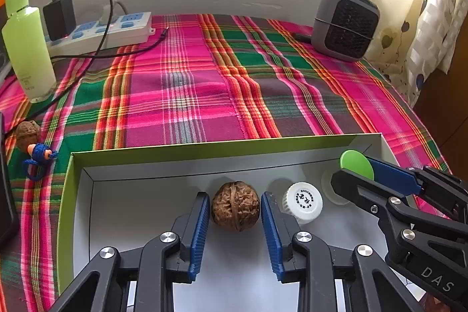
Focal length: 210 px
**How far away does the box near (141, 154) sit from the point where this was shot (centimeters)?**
11

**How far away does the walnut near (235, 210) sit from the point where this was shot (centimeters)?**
11

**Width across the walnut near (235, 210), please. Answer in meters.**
0.03

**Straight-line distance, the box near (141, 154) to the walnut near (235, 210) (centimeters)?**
6

